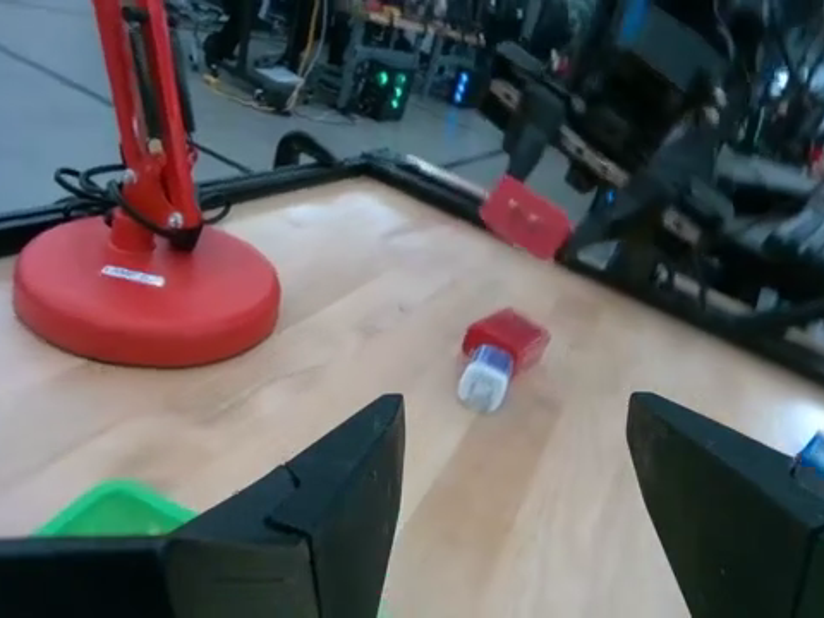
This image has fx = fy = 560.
What's the approach distance from the fingertips to the red plug block at column 505, row 332? In centimeters, please. Return JSON.
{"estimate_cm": 28.4}

